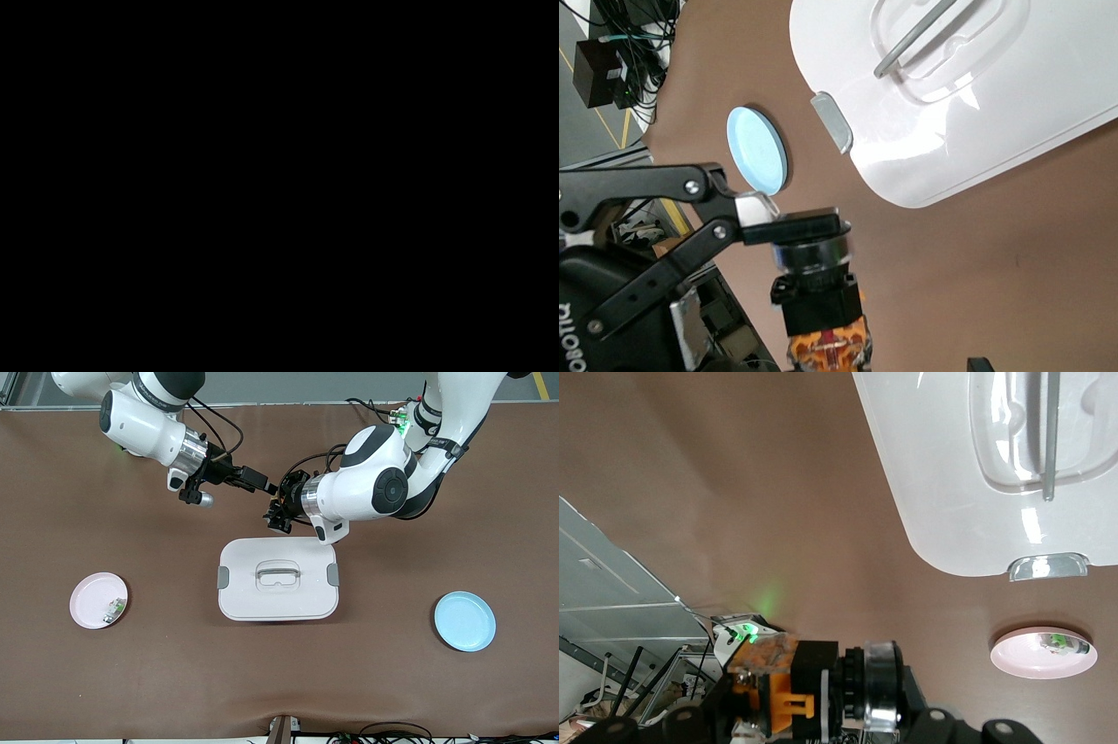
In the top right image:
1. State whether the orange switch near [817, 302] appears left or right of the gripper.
left
